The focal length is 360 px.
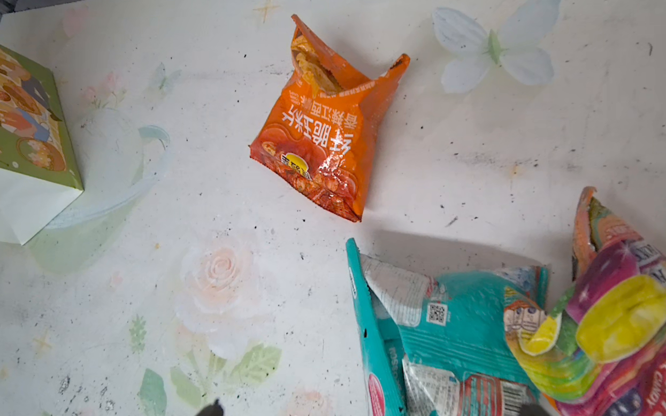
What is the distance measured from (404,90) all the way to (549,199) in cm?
15.0

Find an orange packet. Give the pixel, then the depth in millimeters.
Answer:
[327, 135], 280 millimeters

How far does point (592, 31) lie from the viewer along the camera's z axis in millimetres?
265

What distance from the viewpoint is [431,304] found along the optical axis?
21.4cm

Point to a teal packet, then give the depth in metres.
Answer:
[445, 325], 0.208 metres

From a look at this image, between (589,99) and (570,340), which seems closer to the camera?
(570,340)

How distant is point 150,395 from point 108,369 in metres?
0.06

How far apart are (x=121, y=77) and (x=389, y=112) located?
1.196 ft

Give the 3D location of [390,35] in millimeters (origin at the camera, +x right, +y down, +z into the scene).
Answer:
(57, -152, 341)

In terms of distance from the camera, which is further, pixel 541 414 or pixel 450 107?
pixel 450 107

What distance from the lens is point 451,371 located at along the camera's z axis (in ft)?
0.65

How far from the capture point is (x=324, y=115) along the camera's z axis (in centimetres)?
28.1

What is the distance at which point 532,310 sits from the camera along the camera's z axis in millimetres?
182

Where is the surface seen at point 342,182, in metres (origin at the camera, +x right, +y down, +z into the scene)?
(0.009, -0.018, 0.285)

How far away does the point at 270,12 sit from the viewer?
41.2 centimetres

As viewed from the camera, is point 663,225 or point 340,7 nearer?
point 663,225

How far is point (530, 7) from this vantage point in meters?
0.29

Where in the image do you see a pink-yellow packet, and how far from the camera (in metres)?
(656, 353), 0.163 metres

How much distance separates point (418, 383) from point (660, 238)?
0.19m

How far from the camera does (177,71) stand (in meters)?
0.45
